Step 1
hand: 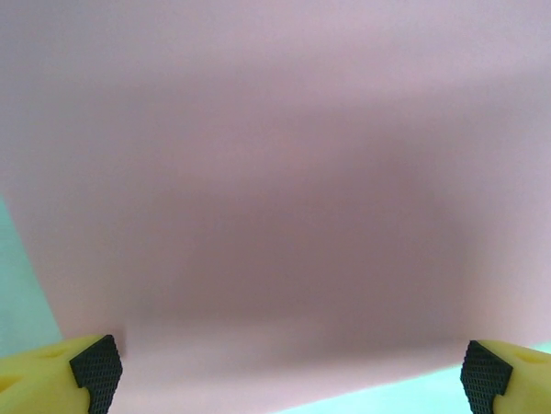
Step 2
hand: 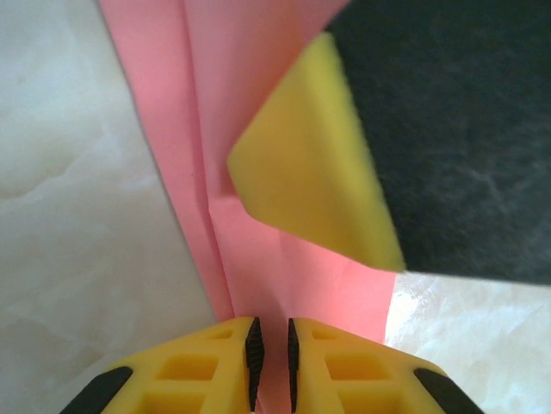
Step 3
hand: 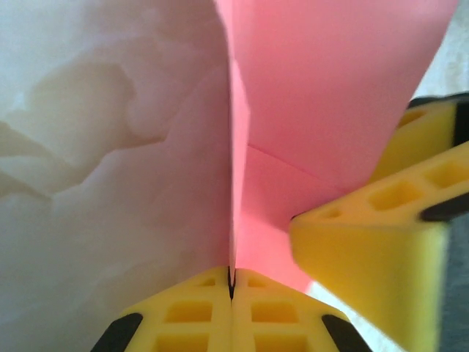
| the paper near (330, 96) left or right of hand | right |
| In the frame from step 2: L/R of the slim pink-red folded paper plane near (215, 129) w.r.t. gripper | left |
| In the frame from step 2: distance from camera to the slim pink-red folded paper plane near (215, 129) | 3 in |
